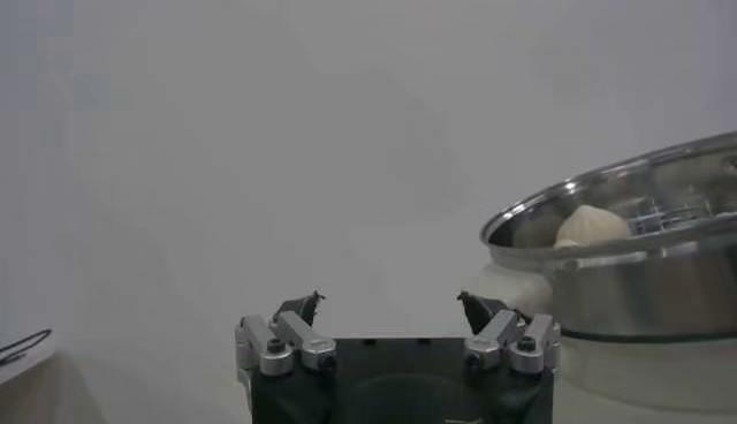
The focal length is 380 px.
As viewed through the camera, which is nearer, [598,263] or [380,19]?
[598,263]

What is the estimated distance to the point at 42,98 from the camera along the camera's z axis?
0.543m

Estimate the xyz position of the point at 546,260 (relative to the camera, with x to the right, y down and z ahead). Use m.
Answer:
(0.128, 0.034, 0.274)

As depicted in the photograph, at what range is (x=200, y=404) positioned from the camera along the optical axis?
0.623 meters

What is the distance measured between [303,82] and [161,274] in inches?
14.56

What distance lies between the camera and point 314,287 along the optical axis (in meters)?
0.605

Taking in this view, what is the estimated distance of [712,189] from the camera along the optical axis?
402mm

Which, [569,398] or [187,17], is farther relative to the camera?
[187,17]

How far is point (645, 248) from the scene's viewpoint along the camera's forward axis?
0.750 ft

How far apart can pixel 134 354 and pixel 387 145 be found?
52.6 centimetres

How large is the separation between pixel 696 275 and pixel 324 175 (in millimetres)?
455

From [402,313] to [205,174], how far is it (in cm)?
37.8

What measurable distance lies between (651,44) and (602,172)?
278mm

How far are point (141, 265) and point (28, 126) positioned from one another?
10.04 inches

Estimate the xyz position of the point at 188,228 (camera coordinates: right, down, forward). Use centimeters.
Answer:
(-28.1, 2.3, 58.2)

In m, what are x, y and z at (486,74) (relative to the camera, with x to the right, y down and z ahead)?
(0.174, -0.208, 0.566)

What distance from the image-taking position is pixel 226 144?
22.30 inches

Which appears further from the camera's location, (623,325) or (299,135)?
(299,135)

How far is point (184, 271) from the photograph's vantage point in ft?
1.940

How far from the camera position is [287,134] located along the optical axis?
56.8 cm

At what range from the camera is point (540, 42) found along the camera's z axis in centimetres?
56.2
